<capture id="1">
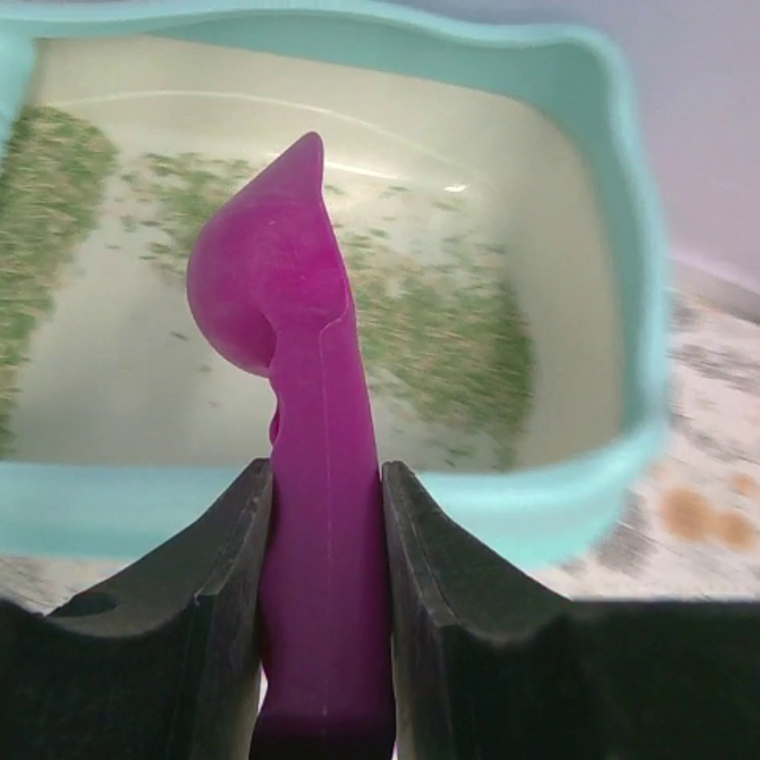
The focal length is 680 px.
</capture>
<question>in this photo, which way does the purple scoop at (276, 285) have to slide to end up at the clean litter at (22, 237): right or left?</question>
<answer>left</answer>
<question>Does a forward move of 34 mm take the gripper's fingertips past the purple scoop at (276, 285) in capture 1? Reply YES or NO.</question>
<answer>NO</answer>
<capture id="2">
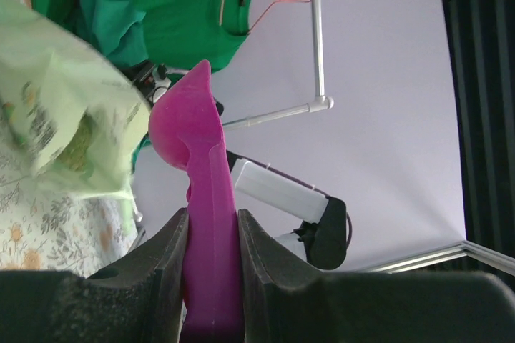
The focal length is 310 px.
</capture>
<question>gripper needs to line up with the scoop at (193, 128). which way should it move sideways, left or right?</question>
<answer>left</answer>
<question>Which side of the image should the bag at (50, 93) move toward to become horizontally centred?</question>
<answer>right</answer>
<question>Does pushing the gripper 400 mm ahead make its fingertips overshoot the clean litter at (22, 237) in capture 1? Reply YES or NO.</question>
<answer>YES</answer>
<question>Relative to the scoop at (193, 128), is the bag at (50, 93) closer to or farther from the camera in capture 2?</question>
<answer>farther</answer>
